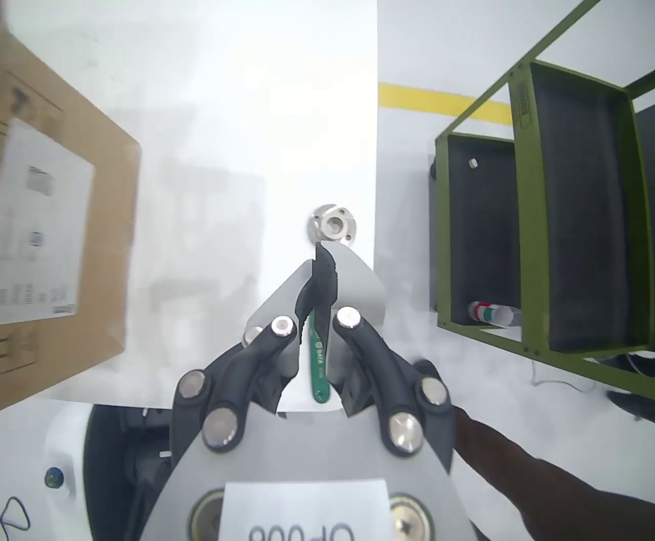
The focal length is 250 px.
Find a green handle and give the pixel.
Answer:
(317, 358)

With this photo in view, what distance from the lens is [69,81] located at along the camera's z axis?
26.4 centimetres

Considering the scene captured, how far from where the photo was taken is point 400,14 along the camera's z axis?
3.244 ft

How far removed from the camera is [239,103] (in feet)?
0.930

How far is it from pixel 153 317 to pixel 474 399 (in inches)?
43.38

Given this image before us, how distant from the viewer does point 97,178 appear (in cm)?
20.9

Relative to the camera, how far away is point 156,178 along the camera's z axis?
0.271 metres

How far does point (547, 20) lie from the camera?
112.3cm

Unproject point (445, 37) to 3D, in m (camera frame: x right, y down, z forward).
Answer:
(0.554, -0.981, 1.008)

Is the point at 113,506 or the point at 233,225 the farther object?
the point at 113,506

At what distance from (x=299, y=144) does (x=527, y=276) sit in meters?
0.541

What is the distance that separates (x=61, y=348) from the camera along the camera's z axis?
0.179 m

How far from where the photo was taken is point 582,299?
523mm

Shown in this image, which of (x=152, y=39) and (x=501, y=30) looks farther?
(x=501, y=30)

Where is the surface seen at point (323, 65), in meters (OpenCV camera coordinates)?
(0.003, -0.242, 0.296)

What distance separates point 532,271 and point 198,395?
63.8cm

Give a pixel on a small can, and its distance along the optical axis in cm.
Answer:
[492,313], 71.6 cm

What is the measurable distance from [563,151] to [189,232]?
0.810 m

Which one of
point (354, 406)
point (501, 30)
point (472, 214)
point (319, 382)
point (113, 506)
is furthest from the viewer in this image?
point (501, 30)
